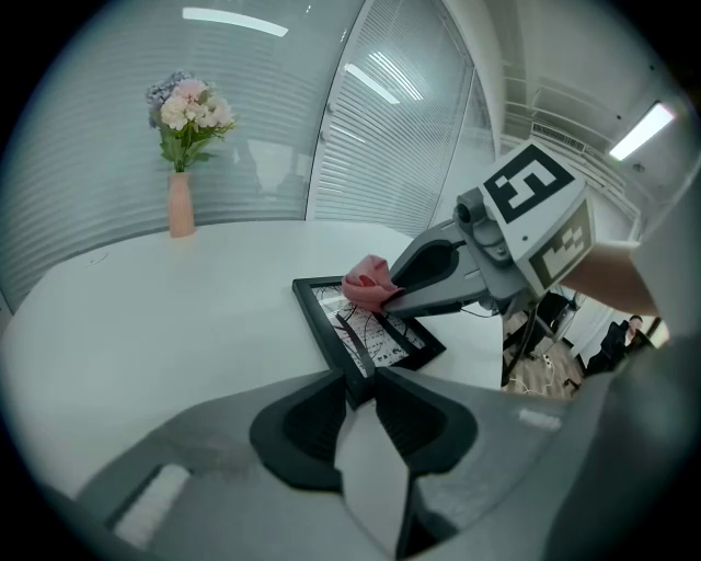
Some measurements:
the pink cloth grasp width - 48 millimetres
